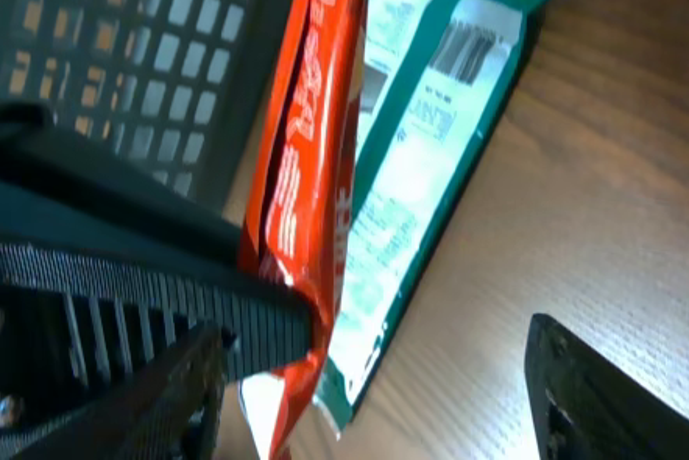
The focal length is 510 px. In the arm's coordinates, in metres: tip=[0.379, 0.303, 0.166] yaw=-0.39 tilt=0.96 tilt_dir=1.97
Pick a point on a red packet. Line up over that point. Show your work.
Red packet: pixel (296, 225)
Going straight down, the gripper lands at: (365, 362)
Gap right in the image ≈ -0.009 m
Gap up in the image ≈ 0.025 m
Image right, in the arm's axes = (cos(yaw), sin(yaw)) = (cos(-0.39), sin(-0.39)) = (0.925, -0.380)
Image up, in the arm's axes = (-sin(yaw), cos(yaw)) = (0.380, 0.925)
Move = gap right * image right + gap up * image up = -0.009 * (0.925, -0.380) + 0.025 * (0.380, 0.925) = (0.001, 0.027) m
Goal = tip + move = (0.379, 0.303) + (0.001, 0.027) = (0.380, 0.330) m
Length of the move = sqrt(0.001^2 + 0.027^2) = 0.027 m
Lined up to begin with (within 0.02 m)? 0.027 >= 0.02, so no
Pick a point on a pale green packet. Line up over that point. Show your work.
Pale green packet: pixel (455, 7)
Going straight down, the gripper lands at: (365, 362)
Gap right in the image ≈ -0.084 m (as if seen from straight overhead; perspective puts the point's pixel right of the landing spot)
Gap up in the image ≈ 0.167 m
Image right, in the arm's axes = (cos(yaw), sin(yaw)) = (cos(-0.39), sin(-0.39)) = (0.925, -0.380)
Image up, in the arm's axes = (-sin(yaw), cos(yaw)) = (0.380, 0.925)
Move = gap right * image right + gap up * image up = -0.084 * (0.925, -0.380) + 0.167 * (0.380, 0.925) = (-0.014, 0.186) m
Goal = tip + move = (0.379, 0.303) + (-0.014, 0.186) = (0.365, 0.489) m
Length of the move = sqrt((-0.014)^2 + 0.186^2) = 0.187 m
Lined up to begin with (within 0.02 m)? 0.187 >= 0.02, so no
